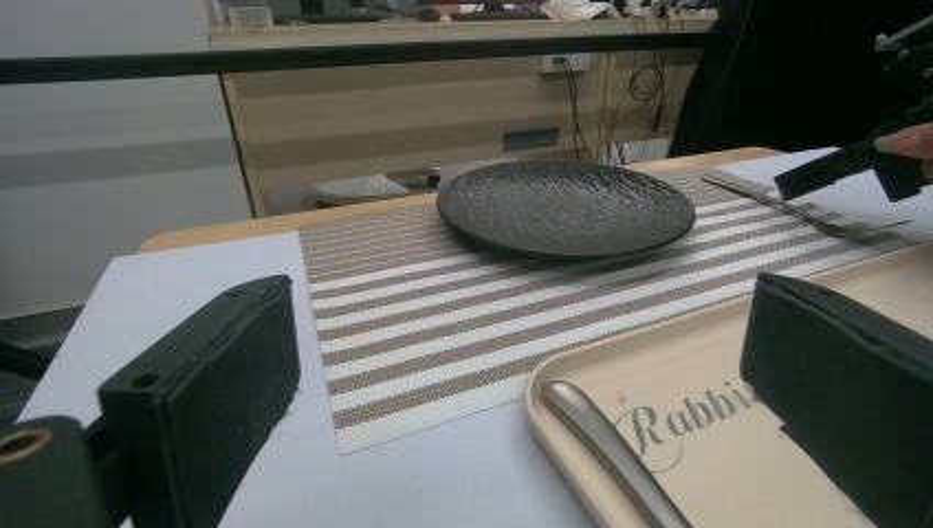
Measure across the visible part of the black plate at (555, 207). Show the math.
Actual size ≈ 20.1 cm
Opposite edges: (438, 209), (692, 209)
Size in pixels = 692 - 438 = 254 px
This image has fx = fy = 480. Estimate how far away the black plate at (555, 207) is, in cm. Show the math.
Distance from the camera = focal length · actual size / size in pixels = 480 · 20.1 / 254 = 38.0 cm
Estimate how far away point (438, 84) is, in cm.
142.7
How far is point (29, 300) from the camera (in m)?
1.240
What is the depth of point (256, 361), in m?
0.074
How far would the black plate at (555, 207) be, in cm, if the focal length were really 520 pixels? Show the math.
Distance from the camera = focal length · actual size / size in pixels = 520 · 20.1 / 254 = 41.1 cm
